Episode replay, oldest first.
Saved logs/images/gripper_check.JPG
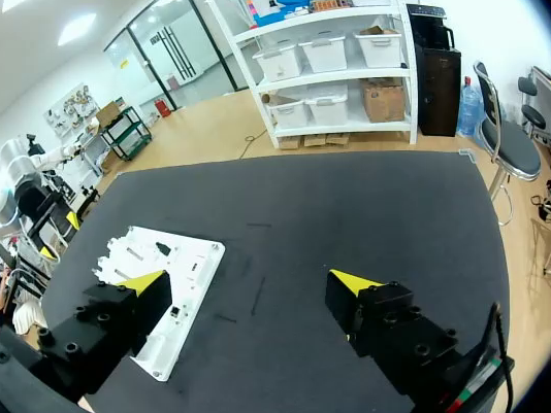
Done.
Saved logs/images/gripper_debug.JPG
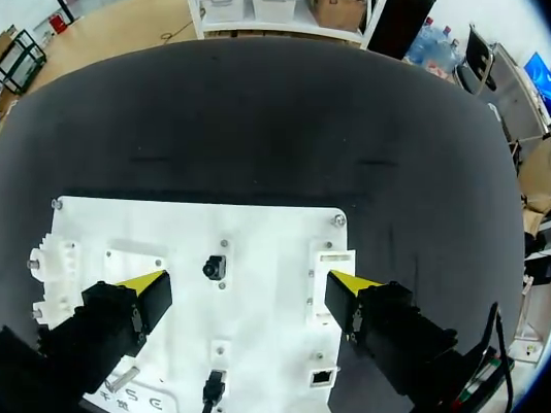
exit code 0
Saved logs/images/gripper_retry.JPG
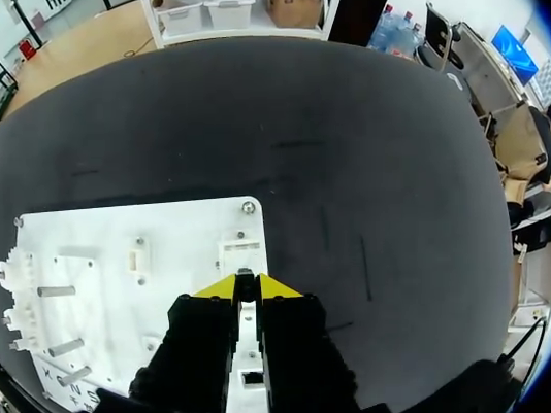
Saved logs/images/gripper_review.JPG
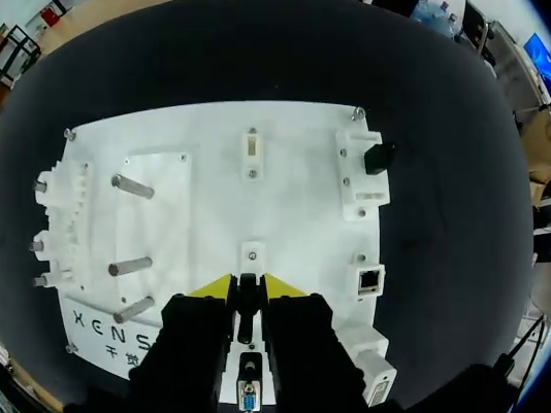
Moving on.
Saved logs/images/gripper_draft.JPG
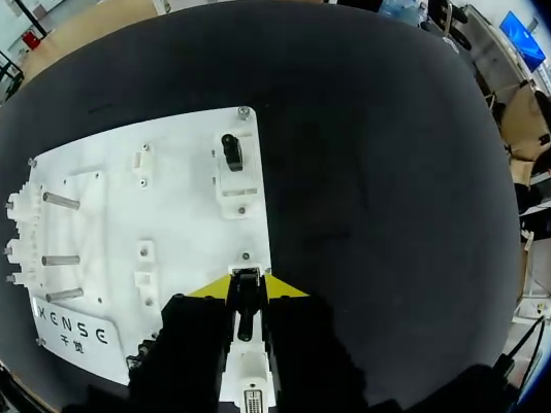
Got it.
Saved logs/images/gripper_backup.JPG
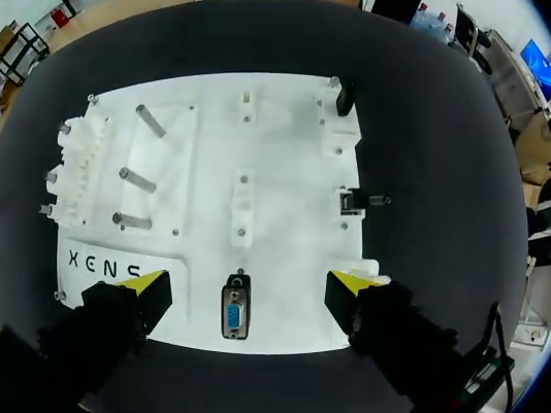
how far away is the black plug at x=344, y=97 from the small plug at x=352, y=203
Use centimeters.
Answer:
My estimate is 7.7 centimetres.
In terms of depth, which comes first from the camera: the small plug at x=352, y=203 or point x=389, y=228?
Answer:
Going with the small plug at x=352, y=203.
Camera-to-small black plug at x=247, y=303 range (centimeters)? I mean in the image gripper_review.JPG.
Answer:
It's roughly 9.6 centimetres from the lens.
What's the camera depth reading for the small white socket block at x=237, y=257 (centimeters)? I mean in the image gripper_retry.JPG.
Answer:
Roughly 13.1 centimetres.
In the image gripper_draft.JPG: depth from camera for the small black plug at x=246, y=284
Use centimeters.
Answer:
10.4 centimetres, roughly.
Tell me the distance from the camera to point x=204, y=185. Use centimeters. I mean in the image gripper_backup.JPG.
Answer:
Somewhere near 16.4 centimetres.
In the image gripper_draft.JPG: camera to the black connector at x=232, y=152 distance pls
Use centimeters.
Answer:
Roughly 11.5 centimetres.
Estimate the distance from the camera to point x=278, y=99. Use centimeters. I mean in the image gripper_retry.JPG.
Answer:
19.6 centimetres from the camera.
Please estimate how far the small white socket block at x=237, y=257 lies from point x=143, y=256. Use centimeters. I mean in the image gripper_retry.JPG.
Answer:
That's roughly 7.3 centimetres.
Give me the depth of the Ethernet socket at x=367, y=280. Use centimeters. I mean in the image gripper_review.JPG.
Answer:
The depth is 13.2 centimetres.
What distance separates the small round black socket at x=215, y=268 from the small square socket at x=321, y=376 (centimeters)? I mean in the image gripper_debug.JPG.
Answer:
It's about 11.5 centimetres.
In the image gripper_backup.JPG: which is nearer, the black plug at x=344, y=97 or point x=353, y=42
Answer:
The black plug at x=344, y=97 is nearer.
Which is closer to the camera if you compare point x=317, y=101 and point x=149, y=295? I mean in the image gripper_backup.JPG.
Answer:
Point x=149, y=295 is nearer.
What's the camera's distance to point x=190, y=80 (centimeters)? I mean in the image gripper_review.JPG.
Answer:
I'd estimate 16.3 centimetres.
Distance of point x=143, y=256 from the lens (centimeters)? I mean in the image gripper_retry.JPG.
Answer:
Roughly 13.7 centimetres.
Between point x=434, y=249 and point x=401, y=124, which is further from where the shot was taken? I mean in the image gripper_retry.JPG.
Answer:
Point x=401, y=124 lies farther out.
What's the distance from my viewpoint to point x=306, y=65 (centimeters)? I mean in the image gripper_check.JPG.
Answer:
The depth is 125.5 centimetres.
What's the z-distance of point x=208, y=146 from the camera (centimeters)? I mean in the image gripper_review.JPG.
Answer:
15.1 centimetres or so.
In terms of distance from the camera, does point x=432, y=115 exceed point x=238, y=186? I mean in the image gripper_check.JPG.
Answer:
Yes.
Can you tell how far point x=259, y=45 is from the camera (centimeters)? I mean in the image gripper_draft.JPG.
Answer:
Close to 19.1 centimetres.
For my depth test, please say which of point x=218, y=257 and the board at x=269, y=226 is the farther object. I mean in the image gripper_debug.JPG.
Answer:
I think the board at x=269, y=226.
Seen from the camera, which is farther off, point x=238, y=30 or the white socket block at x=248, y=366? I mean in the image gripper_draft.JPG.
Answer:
My answer is point x=238, y=30.
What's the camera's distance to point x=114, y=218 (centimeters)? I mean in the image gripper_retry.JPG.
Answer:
Its depth is about 14.4 centimetres.
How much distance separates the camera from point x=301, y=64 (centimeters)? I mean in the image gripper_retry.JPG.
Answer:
I'd estimate 21.6 centimetres.
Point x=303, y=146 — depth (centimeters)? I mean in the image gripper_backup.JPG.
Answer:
Looks like 17.4 centimetres.
